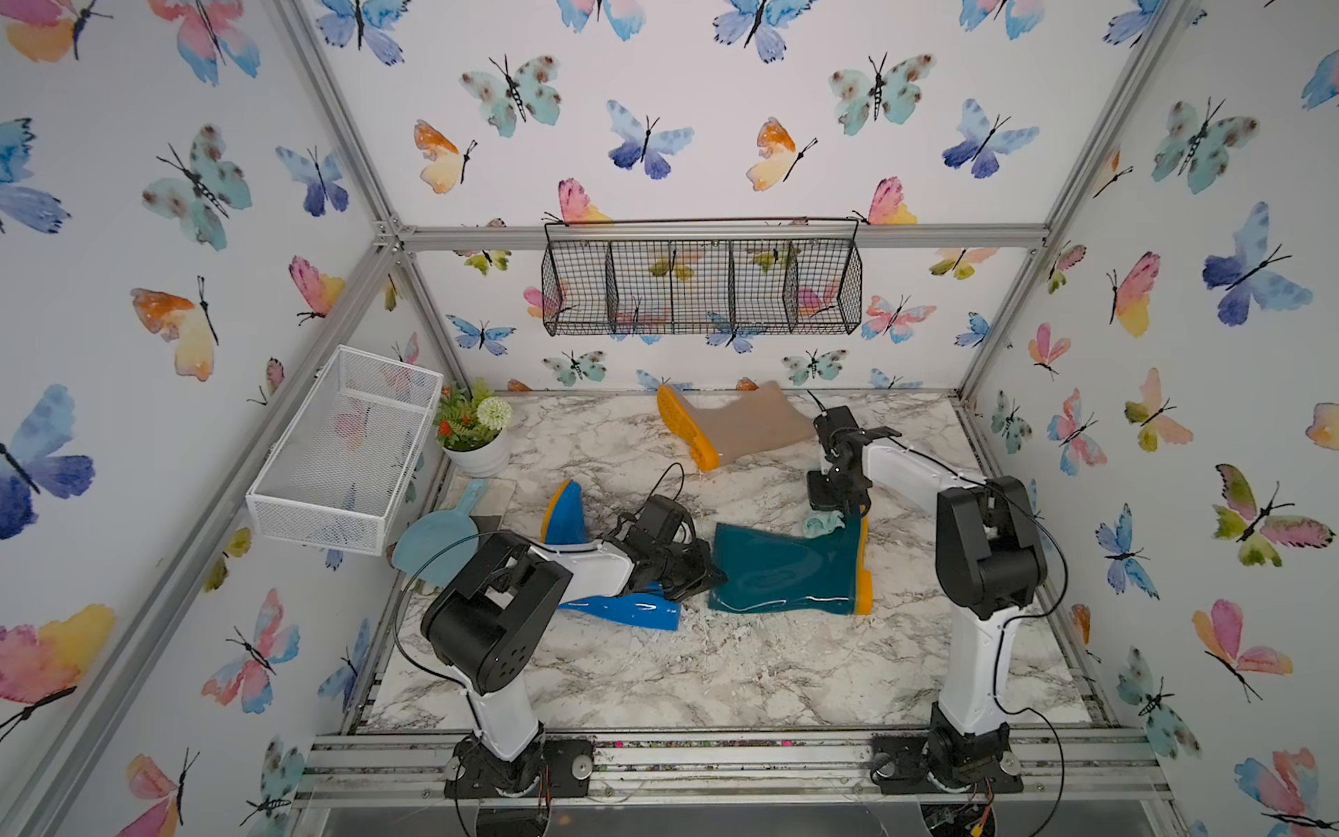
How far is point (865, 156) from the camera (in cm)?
86.5
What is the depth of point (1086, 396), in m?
0.91
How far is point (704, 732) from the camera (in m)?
0.80
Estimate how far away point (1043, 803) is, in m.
0.72
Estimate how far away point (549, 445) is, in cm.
113.6
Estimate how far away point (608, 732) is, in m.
0.80
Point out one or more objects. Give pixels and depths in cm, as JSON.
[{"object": "potted plant white pot", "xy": [487, 457], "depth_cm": 102.0}, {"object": "beige rubber boot", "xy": [714, 439], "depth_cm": 107.1}, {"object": "aluminium front rail", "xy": [358, 769], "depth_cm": 76.3}]
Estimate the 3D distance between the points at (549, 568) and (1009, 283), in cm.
102.8
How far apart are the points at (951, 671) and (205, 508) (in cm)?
87.2
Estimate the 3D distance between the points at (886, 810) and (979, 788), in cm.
13.5
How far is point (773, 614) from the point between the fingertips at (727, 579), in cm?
9.8
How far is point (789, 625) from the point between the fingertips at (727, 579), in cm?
12.8
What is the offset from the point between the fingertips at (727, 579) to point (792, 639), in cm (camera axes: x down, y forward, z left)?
9.2, -3.2, -10.7
